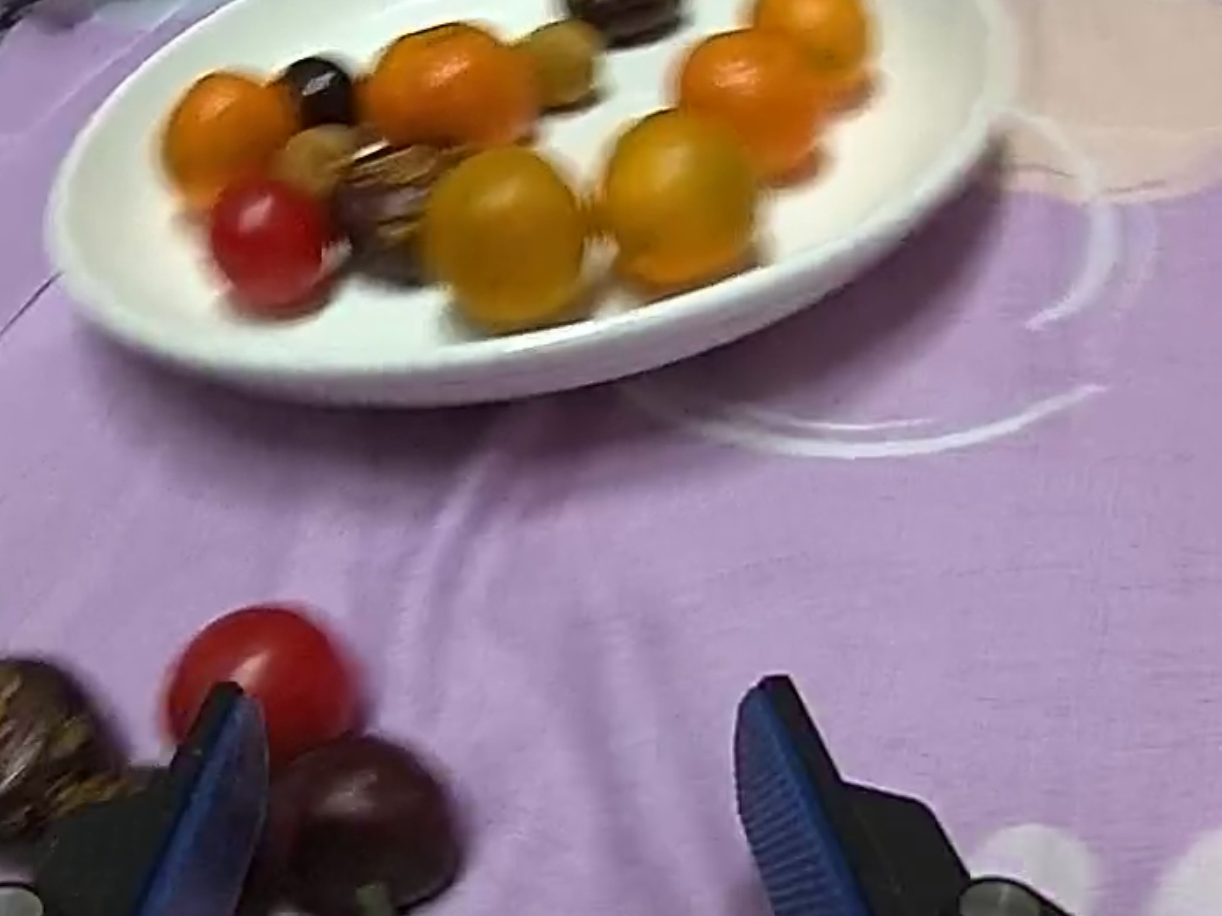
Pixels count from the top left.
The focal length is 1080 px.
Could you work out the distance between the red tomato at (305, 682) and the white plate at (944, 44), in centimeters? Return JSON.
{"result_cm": 22.1}
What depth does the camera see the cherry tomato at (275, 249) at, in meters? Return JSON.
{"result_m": 0.237}
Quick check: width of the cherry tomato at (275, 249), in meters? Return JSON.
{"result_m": 0.029}
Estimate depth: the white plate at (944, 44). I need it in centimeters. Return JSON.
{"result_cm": 25.2}
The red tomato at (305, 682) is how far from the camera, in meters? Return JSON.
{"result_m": 0.161}
